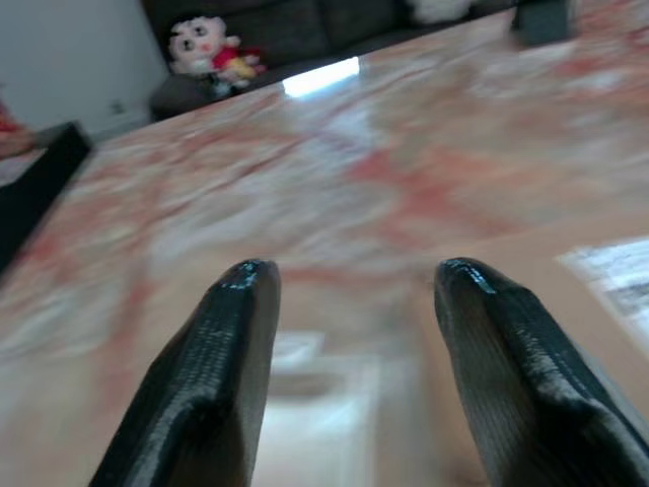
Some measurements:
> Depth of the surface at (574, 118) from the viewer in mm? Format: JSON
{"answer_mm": 368}
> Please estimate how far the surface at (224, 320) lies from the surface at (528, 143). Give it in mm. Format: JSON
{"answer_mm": 357}
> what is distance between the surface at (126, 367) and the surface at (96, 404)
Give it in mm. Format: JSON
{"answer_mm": 26}
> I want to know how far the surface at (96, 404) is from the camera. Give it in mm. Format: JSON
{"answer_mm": 243}
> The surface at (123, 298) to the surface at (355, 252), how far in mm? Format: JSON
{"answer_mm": 185}
